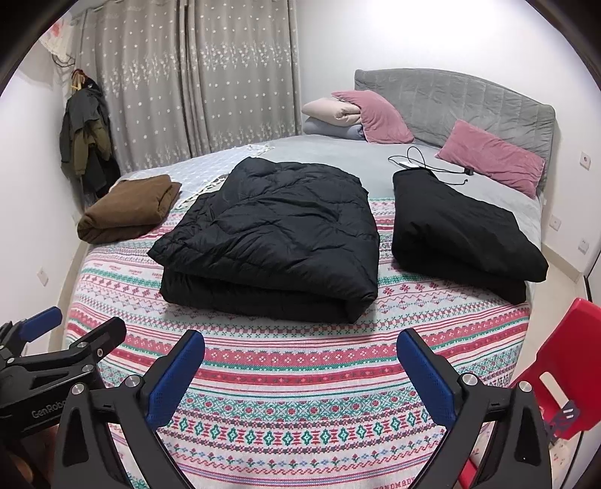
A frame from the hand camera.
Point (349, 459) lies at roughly 5.8 in from the camera.
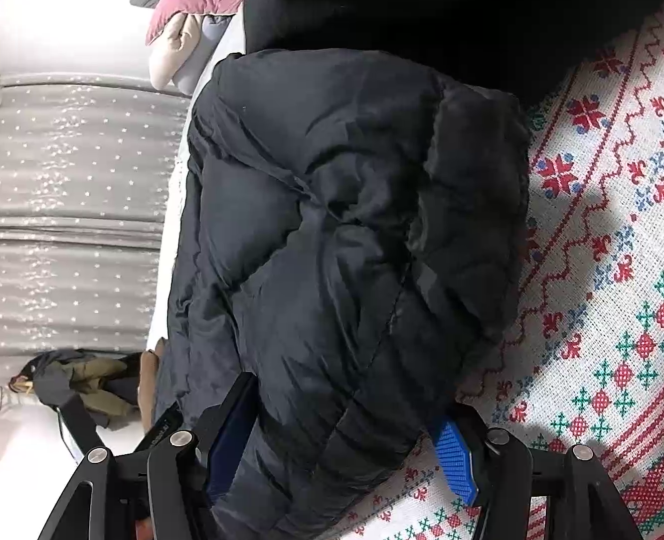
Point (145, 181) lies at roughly 80.2 in from the camera.
